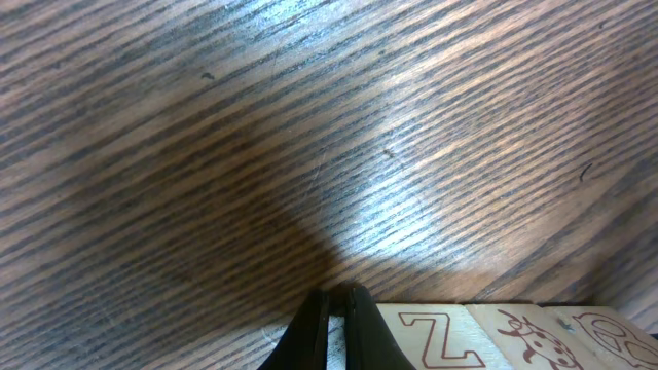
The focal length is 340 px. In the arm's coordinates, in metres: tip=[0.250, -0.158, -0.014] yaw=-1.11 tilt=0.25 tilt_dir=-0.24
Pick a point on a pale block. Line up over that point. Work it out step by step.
Pale block: pixel (442, 339)
Where the gripper would land: (326, 302)
Error right in the picture ≈ 0.028 m
Error up in the picture ≈ -0.004 m
Picture right, in the arm's axes = (cos(yaw), sin(yaw)) = (cos(-1.11), sin(-1.11)) = (0.445, -0.896)
Picture up, in the arm's axes = (-sin(yaw), cos(yaw)) = (0.896, 0.445)
Move = error right · picture right + error up · picture up = 0.028 · (0.445, -0.896) + (-0.004) · (0.896, 0.445) = (0.009, -0.027) m
Goal = tip + move = (0.250, -0.158) + (0.009, -0.027) = (0.259, -0.185) m
Distance to move = √(0.009² + (-0.027)²) = 0.028 m
Lined up to begin with (within 0.02 m)? 0.028 ≥ 0.02, so no
